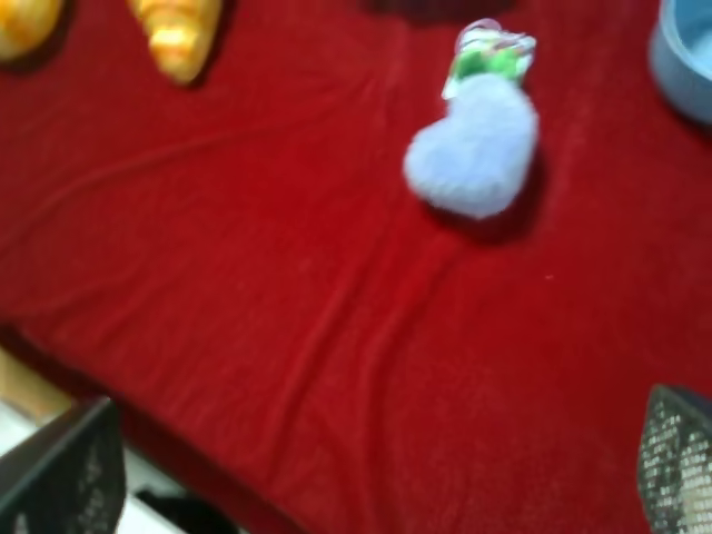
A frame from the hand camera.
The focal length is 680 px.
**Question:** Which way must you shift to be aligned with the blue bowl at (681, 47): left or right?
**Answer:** right

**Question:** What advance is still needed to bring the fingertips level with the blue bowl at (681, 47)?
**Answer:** 335 mm

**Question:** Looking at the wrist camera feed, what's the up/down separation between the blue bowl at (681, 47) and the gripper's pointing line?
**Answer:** up 37 mm

